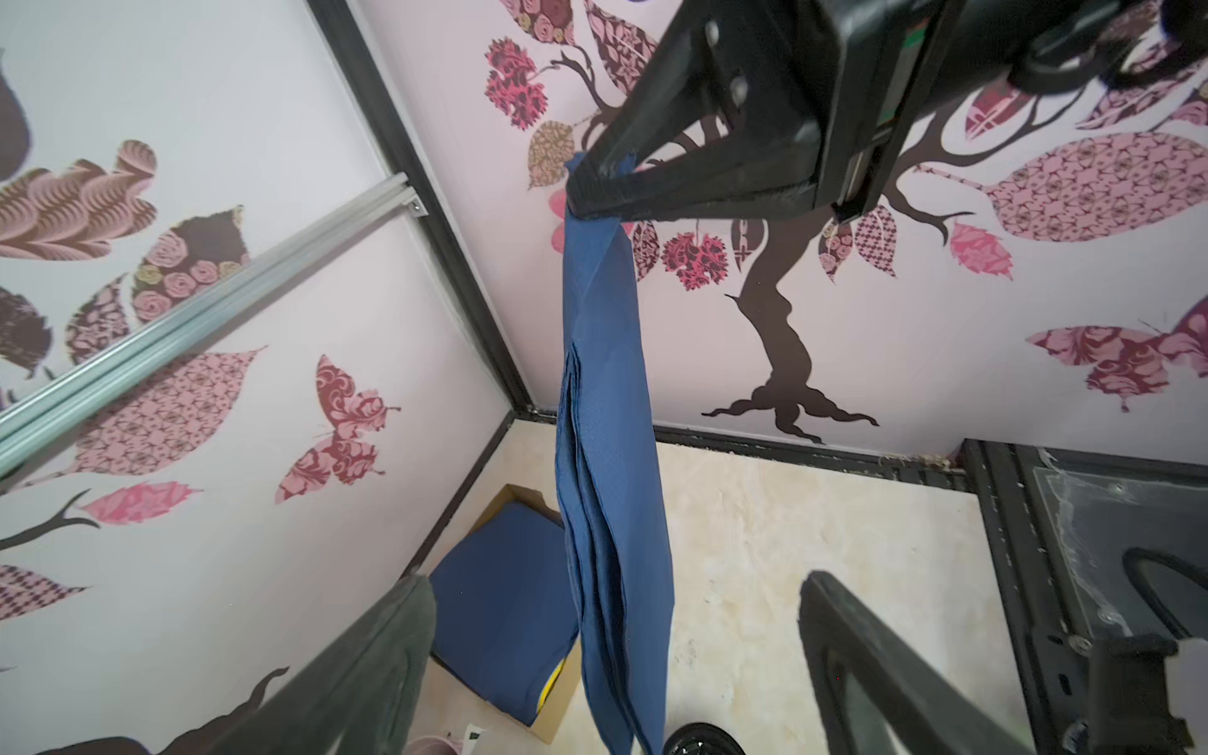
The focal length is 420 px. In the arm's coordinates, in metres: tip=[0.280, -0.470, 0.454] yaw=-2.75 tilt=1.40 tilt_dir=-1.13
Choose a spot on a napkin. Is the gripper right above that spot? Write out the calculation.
Napkin: pixel (615, 523)
Spot straight below the gripper: below the picture
Offset right in the picture ≈ -0.006 m
Offset up in the picture ≈ 0.040 m
Picture right, in the arm's axes = (cos(yaw), sin(yaw)) = (cos(-2.75), sin(-2.75)) = (-0.924, -0.382)
Picture up, in the arm's axes = (-sin(yaw), cos(yaw)) = (0.382, -0.924)
Move = offset right × picture right + offset up × picture up = -0.006 × (-0.924, -0.382) + 0.040 × (0.382, -0.924) = (0.021, -0.035) m
Goal = tip + move = (0.280, -0.470) + (0.021, -0.035) = (0.301, -0.505) m
Length of the move = √(0.021² + (-0.035)²) = 0.041 m
Lined up (within 0.02 m)? 0.041 ≥ 0.02, so no
